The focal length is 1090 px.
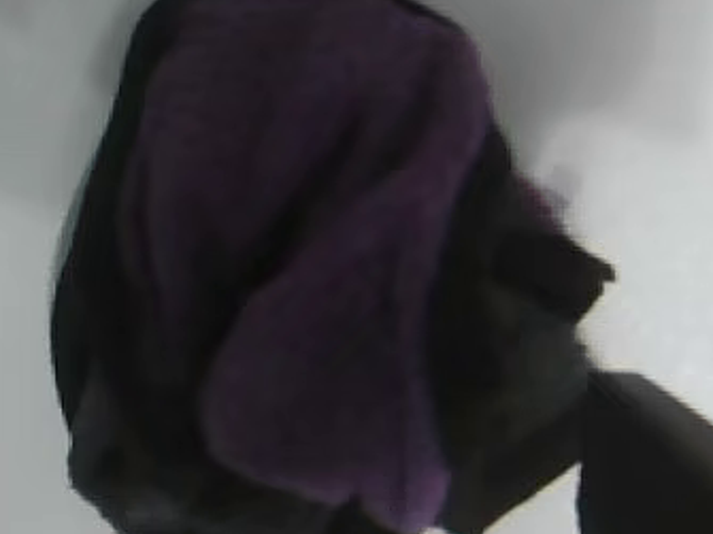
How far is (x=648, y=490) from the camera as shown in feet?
0.354

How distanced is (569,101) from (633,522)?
0.201ft

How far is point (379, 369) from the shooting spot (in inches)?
5.11

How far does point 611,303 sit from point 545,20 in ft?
0.138

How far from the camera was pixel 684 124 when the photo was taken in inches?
5.94

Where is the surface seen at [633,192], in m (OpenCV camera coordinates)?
(0.038, -0.010, 0.155)

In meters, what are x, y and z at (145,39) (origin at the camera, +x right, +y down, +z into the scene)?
(-0.029, -0.032, 0.148)

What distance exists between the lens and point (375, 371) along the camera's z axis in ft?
0.425

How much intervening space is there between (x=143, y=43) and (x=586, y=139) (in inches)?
2.46

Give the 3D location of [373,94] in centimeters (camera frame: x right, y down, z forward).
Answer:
(0.2, -2.1, 13.3)

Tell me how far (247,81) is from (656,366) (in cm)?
7.4

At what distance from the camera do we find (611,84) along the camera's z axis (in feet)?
0.491

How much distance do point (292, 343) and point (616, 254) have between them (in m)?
0.054

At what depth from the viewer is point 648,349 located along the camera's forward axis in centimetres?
16.4

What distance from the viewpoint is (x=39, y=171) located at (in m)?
0.164

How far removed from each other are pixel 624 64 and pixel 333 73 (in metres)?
0.042

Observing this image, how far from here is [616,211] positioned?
6.15 inches

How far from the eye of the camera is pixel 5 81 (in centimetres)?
16.0
